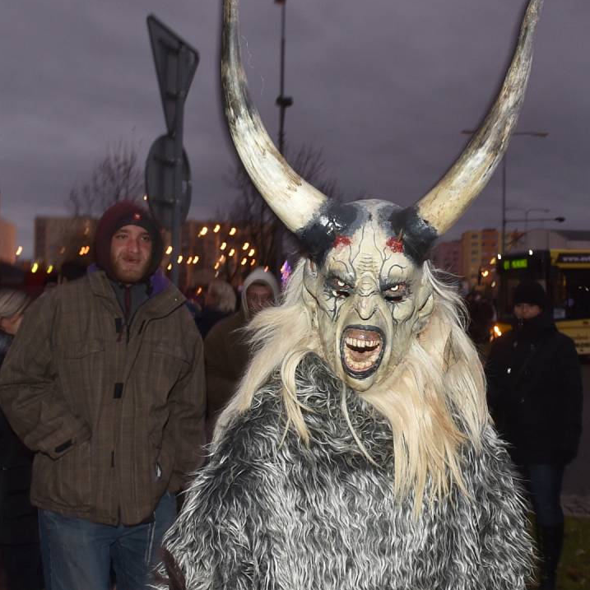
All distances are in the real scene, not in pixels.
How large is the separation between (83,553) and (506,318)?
744 inches

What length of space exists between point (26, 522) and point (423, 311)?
8.74 ft

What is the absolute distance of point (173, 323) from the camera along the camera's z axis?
3571mm

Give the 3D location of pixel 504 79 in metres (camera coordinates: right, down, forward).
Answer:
(0.55, -0.56, 2.26)

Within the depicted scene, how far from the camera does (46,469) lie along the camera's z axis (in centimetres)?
332

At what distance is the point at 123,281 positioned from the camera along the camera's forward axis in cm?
350

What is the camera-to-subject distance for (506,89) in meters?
2.26

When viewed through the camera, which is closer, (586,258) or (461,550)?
(461,550)

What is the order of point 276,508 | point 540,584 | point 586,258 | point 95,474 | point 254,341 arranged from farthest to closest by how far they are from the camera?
point 586,258
point 540,584
point 95,474
point 254,341
point 276,508

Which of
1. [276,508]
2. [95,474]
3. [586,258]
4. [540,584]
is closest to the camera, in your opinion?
[276,508]

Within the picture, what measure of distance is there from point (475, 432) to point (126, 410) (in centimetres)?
146

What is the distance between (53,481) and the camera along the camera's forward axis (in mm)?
3268

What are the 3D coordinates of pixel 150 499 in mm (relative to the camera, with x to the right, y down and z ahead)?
(-554, 785, 3306)

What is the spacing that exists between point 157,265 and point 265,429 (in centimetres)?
156

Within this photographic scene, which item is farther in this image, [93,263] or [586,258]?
[586,258]

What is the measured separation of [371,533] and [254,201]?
2062cm

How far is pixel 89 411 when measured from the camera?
130 inches

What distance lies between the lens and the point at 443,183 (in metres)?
2.32

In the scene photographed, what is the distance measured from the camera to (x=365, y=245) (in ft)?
7.79

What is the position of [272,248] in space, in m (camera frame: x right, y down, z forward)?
(-0.41, -0.87, 16.02)

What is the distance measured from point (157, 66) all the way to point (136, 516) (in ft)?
8.68

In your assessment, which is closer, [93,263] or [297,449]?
[297,449]

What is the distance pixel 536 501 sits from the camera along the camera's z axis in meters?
5.41
